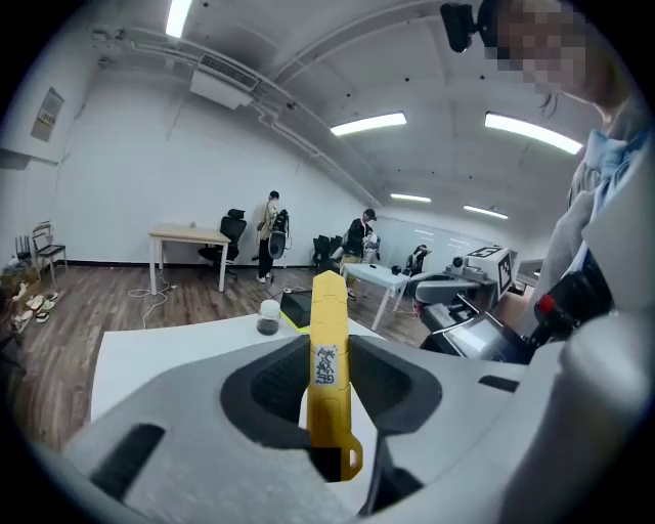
The point at (419, 333) lies at roughly 2.28m from the camera.
The point at (392, 226) sits 5.68m from the camera.
In the depth comparison of the point at (280, 229) and the point at (442, 254), the closer one is the point at (280, 229).
The distance between the camera and the point at (454, 185) comes out to 3.62m.
In camera coordinates, the point at (384, 279) has a depth of 1.96m.
From the viewpoint of this photo, the point at (267, 148) is 2.52m away.
